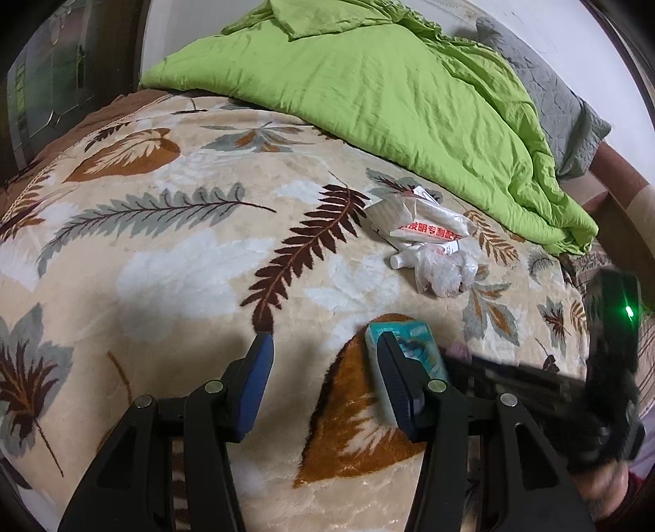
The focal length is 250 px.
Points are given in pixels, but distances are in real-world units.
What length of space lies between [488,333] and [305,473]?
240 mm

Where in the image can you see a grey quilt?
[544,94]

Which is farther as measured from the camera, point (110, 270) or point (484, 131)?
point (484, 131)

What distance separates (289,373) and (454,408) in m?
0.108

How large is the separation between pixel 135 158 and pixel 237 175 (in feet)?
0.467

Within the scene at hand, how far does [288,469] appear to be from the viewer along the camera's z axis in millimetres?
109

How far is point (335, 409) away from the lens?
5.59 inches

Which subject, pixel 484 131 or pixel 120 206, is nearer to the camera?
pixel 120 206

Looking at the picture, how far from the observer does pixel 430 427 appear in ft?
0.208

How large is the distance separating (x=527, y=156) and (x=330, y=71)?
0.589 meters

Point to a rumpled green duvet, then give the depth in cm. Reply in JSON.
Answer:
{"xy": [369, 81], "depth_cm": 38.5}

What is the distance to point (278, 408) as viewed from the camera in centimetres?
13.1

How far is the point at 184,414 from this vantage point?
0.200ft

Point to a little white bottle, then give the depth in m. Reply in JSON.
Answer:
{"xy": [403, 259], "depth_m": 0.246}

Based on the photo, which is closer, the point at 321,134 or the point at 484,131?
the point at 321,134

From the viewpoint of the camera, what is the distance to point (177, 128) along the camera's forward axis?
0.279 m

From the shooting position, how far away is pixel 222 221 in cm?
20.6

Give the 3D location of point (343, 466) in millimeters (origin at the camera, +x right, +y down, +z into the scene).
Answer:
(10, 117, 119)

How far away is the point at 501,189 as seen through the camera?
515mm

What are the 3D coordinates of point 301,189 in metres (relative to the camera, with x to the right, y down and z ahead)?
(-0.028, -0.092, 0.268)
